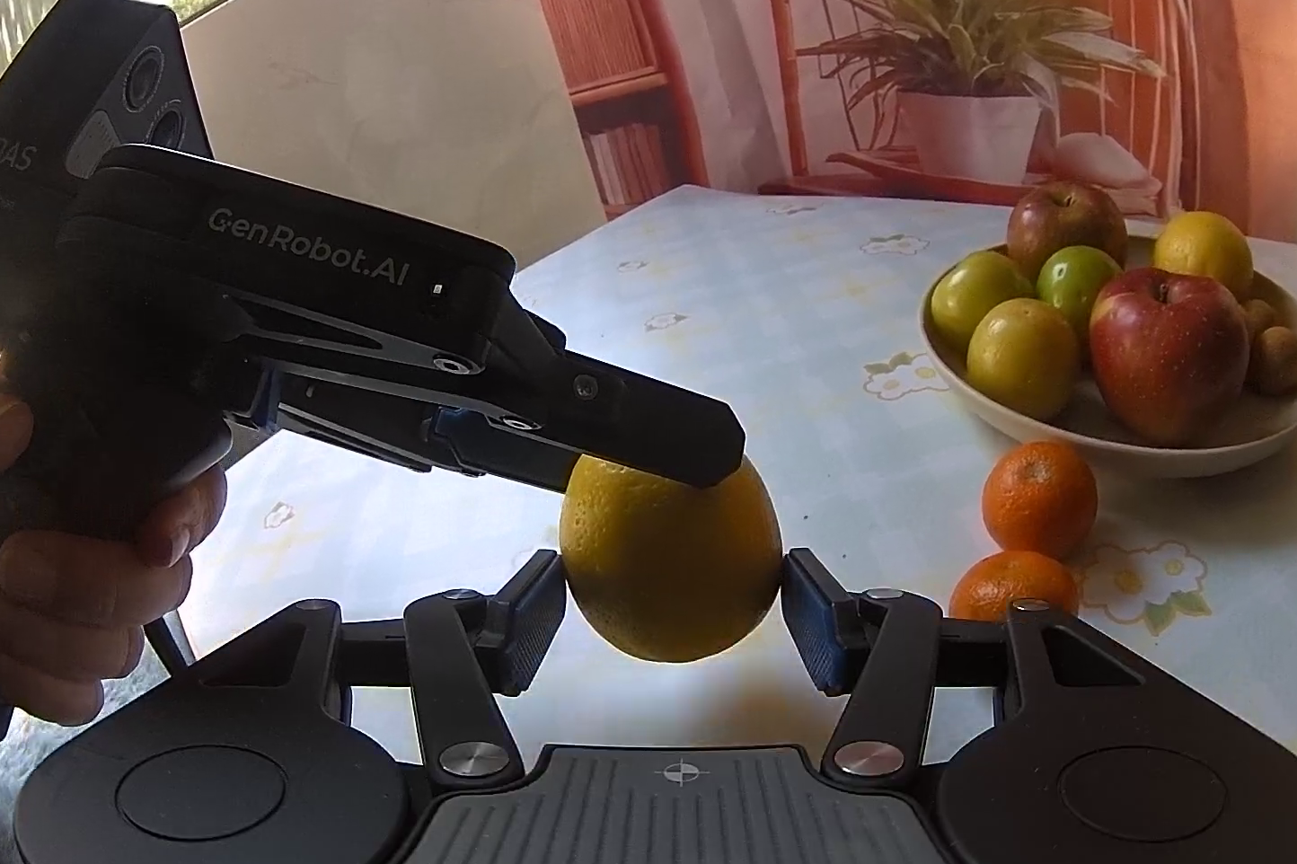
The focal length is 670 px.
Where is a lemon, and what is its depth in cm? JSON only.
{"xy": [671, 569], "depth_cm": 12.2}
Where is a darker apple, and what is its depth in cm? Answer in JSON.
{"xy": [1061, 213], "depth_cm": 26.5}
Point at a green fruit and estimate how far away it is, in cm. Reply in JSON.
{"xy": [981, 281], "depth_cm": 25.6}
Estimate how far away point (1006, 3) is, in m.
0.44
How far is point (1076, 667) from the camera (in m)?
0.07
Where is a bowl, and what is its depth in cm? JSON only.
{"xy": [1086, 411], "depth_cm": 22.7}
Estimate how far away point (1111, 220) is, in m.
0.26
